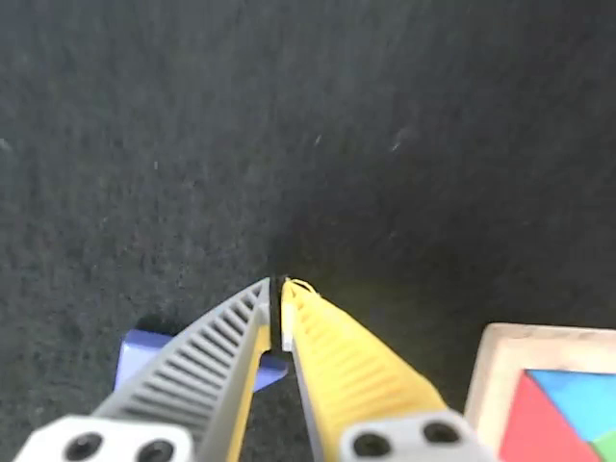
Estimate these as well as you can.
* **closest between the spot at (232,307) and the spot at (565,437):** The spot at (232,307)
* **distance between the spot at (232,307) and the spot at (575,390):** 10.9 cm
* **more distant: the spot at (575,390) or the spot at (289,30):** The spot at (575,390)
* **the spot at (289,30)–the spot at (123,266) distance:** 7.8 cm
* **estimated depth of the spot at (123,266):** 12.5 cm
